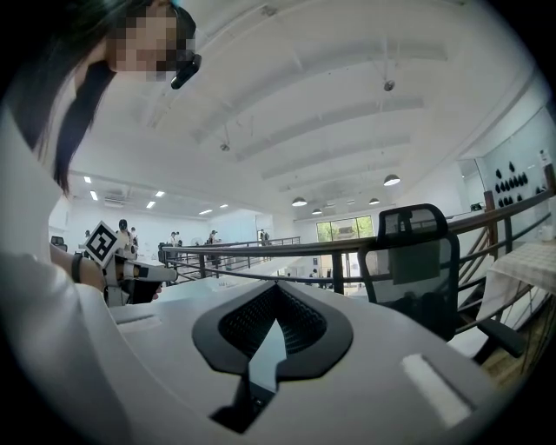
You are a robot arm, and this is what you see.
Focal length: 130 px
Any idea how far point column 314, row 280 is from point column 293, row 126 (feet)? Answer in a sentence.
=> That's roughly 10.0 feet.
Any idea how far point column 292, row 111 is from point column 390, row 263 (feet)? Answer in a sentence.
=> That's roughly 9.7 feet.
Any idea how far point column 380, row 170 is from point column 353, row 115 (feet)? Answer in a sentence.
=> That's roughly 8.3 feet.
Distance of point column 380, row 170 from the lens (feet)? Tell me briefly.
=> 12.5 feet from the camera.
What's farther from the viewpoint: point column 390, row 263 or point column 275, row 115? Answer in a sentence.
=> The more distant is point column 275, row 115.
